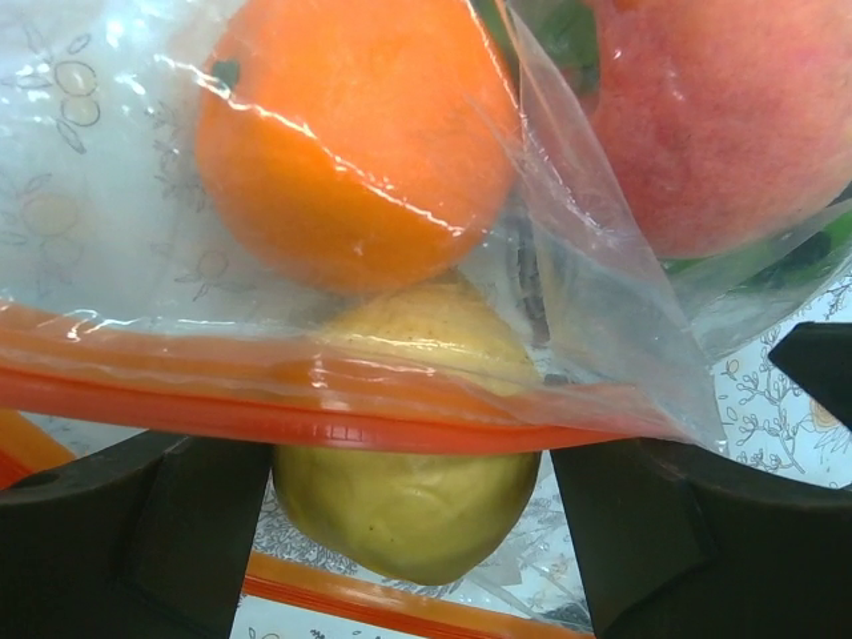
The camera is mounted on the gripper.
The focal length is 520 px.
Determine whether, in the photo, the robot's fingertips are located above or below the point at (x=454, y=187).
below
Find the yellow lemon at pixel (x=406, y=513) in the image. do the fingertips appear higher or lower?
higher
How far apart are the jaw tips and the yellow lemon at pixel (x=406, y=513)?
1.9 in
